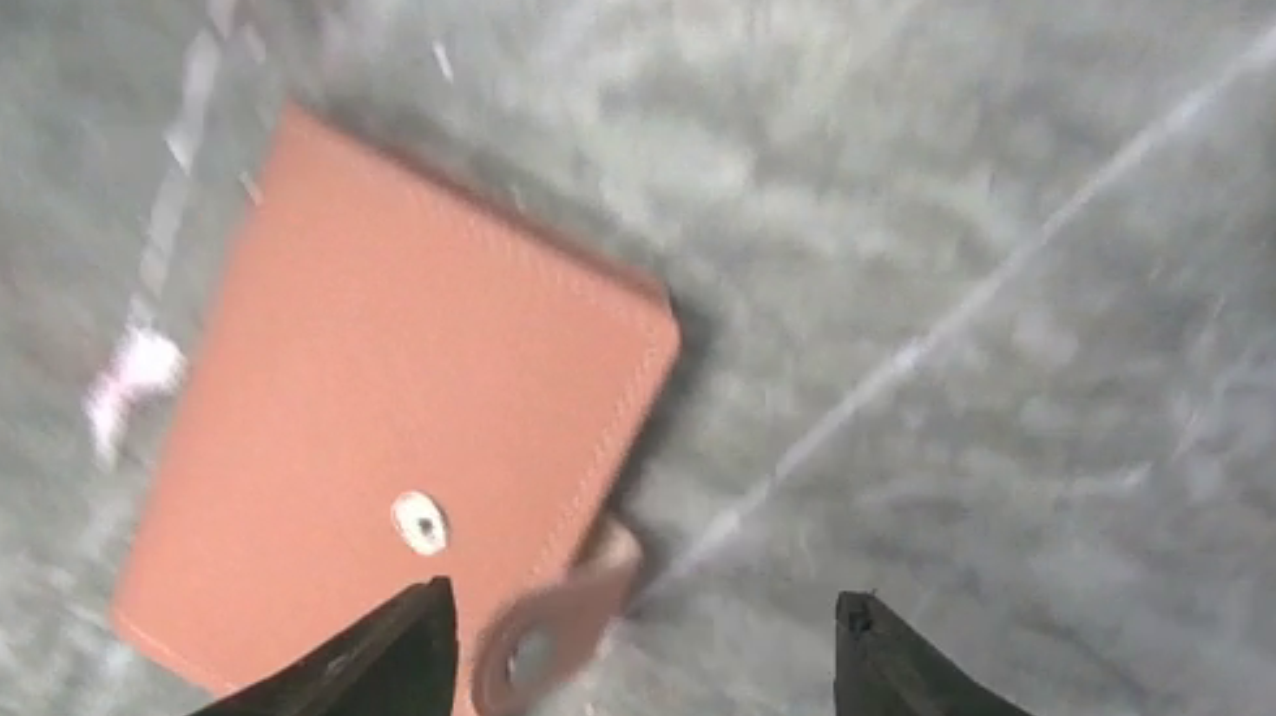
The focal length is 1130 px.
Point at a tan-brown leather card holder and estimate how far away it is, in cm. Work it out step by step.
Location: (436, 358)
Edge pixels: (193, 371), (635, 577)
Apparent span = √((635 - 193)² + (577 - 371)²) = 488 px
Real span ≈ 8.7 cm
Distance = focal length × real span / apparent span = 1130 × 8.7 / 488 = 20.1 cm
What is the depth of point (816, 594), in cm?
19.8
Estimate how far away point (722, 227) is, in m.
0.186
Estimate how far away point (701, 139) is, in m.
0.183
